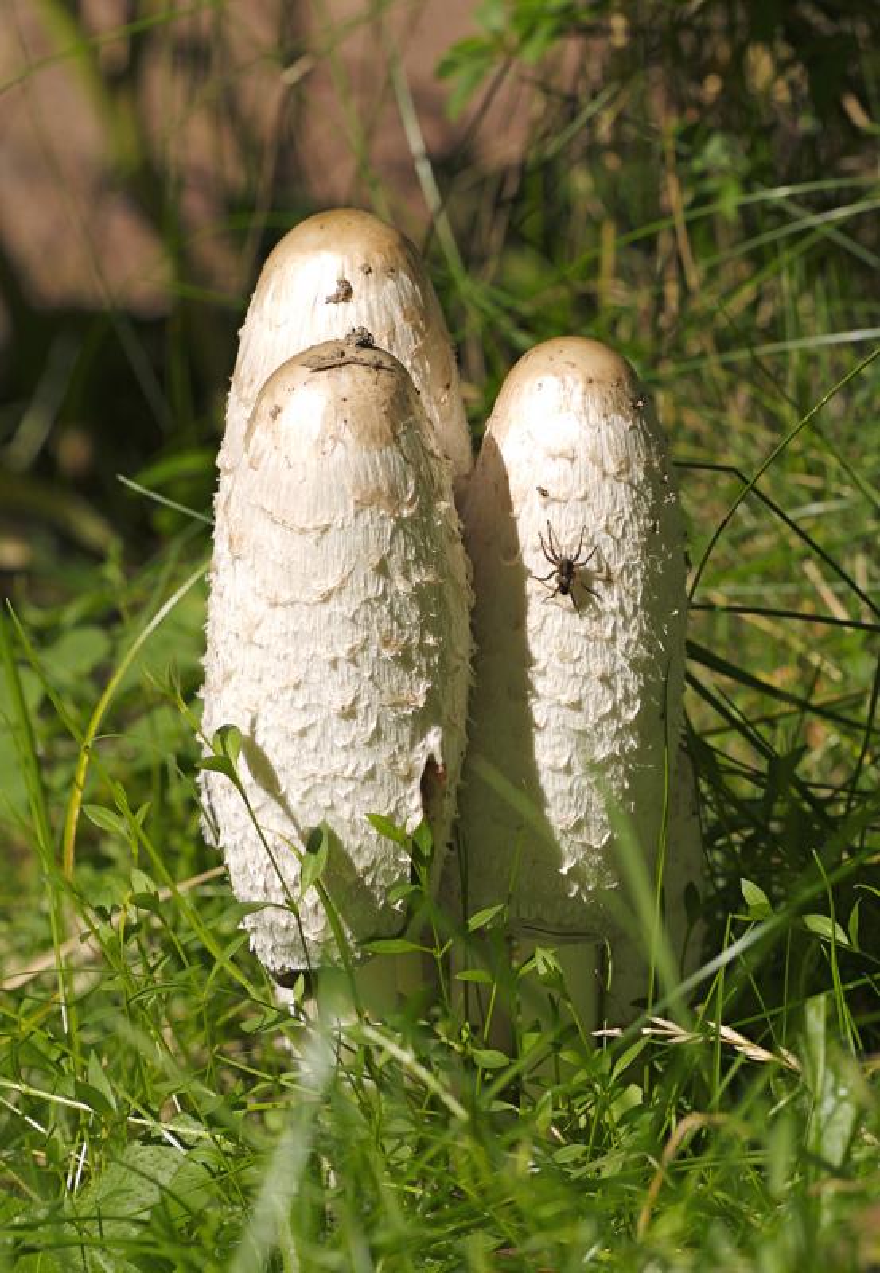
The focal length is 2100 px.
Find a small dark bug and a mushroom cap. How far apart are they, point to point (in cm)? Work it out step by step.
Small dark bug: pixel (564, 567), depth: about 43.6 cm
Mushroom cap: pixel (334, 646), depth: about 42.5 cm
Difference in the image plane: about 5.0 cm
Depth difference = 43.6 - 42.5 = 1.1 cm
Distance = sqrt(difference in the image plane^2 + depth difference^2) = sqrt(5.0^2 + 1.1^2) = 5.1 cm
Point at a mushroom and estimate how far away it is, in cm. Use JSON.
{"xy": [568, 643], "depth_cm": 44.2}
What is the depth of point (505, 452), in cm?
44.8
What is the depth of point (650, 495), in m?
0.444
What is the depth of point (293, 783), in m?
0.436
